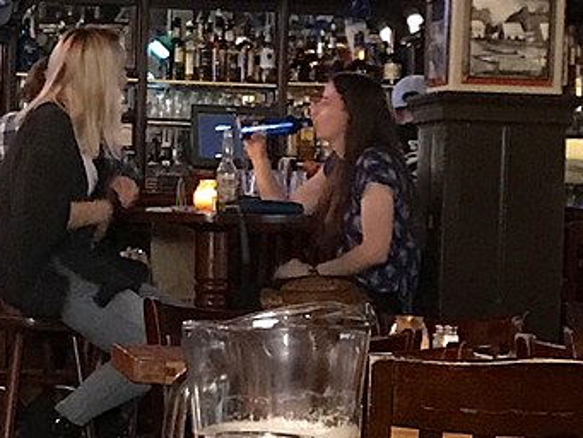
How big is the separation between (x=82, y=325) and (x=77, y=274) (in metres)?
0.15

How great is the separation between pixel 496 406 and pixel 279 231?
4309 mm

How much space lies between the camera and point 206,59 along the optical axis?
10.4 m

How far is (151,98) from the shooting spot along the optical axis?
10.3 metres

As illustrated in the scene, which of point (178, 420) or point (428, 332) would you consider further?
point (428, 332)

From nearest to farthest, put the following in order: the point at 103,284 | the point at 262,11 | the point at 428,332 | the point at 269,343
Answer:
the point at 269,343 < the point at 428,332 < the point at 103,284 < the point at 262,11

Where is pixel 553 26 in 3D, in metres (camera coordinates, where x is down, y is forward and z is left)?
(-0.67, 6.37, -0.92)

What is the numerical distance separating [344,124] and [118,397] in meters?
1.28

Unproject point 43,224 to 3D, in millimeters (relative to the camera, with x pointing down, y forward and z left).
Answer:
(16, 4926, 686)

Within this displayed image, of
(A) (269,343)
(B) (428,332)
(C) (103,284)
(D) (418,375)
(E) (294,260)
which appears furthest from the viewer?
(E) (294,260)

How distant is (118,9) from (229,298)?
4.45m

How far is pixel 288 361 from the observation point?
138 cm

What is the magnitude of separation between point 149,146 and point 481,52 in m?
4.23

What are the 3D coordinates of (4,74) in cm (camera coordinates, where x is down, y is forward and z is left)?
(-81, 992, 160)

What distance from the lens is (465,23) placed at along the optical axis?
249 inches

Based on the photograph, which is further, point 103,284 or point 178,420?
point 103,284

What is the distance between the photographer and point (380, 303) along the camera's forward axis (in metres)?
5.65

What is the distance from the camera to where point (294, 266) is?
567 centimetres

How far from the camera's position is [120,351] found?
3259 millimetres

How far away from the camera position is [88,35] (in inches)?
200

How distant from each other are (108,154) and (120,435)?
2.77ft

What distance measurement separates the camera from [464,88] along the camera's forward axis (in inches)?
249

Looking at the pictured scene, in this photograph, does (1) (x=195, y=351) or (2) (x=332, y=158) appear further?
(2) (x=332, y=158)
